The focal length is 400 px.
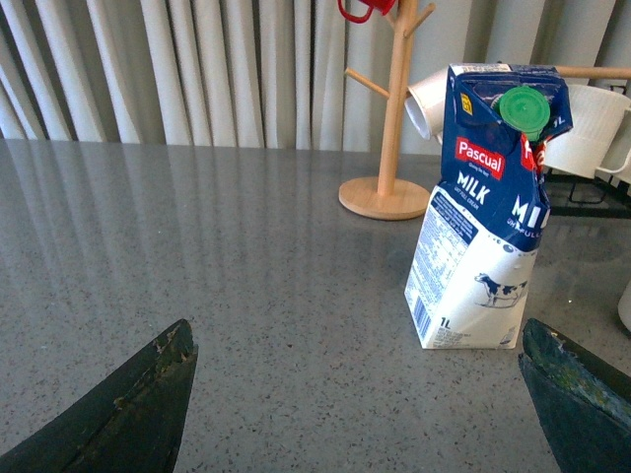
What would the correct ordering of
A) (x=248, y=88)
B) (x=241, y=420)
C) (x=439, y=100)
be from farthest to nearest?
(x=248, y=88)
(x=439, y=100)
(x=241, y=420)

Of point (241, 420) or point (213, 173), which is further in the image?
point (213, 173)

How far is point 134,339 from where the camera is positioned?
30.1 centimetres

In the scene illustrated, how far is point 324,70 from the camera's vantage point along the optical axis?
0.67 meters

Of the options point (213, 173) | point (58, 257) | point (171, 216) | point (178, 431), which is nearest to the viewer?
point (178, 431)

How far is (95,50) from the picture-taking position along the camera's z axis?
0.70 metres

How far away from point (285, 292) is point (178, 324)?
26.8 centimetres

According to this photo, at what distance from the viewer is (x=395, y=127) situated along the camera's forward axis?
485mm

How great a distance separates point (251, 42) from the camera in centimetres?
66.2

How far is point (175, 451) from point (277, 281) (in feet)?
0.94

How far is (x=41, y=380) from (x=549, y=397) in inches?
11.87

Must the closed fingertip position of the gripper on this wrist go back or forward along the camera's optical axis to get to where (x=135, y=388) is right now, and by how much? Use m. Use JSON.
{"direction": "back", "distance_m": 0.029}

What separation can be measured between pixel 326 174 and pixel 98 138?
0.47 metres

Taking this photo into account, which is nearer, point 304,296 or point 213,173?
point 304,296

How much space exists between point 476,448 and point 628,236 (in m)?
0.41

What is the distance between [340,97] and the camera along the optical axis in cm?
69.8

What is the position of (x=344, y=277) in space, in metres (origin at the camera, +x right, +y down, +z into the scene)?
(0.028, 0.034, 0.384)

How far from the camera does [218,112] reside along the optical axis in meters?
0.72

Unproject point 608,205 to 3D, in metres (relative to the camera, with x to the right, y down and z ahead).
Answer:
(0.416, -0.053, 0.553)

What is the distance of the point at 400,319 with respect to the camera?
329 mm

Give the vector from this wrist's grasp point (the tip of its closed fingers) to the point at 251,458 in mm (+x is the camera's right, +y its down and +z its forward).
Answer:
(-45, 100, 118)

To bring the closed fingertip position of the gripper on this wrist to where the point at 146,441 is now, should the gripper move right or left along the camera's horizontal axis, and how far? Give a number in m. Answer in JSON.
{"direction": "left", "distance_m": 0.042}

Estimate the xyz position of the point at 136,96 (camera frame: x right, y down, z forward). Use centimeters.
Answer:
(-33.7, -27.6, 73.6)

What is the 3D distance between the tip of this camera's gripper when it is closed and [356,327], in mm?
224

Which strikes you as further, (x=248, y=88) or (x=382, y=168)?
(x=248, y=88)

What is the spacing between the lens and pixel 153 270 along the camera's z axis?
0.39 metres
